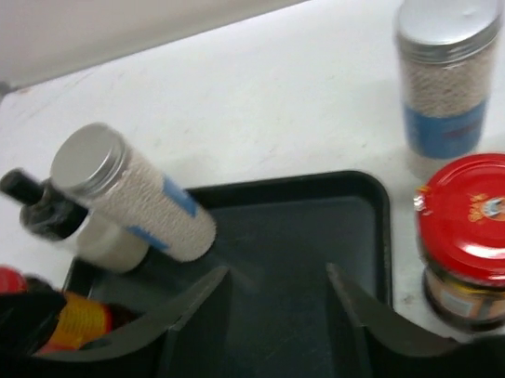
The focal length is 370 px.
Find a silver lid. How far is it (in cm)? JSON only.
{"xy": [441, 32], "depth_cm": 20.1}
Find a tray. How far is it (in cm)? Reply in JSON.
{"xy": [288, 227], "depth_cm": 35.5}
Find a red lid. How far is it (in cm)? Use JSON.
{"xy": [497, 215], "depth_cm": 16.4}
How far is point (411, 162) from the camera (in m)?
0.32
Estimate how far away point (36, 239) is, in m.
0.48
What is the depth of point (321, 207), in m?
0.35
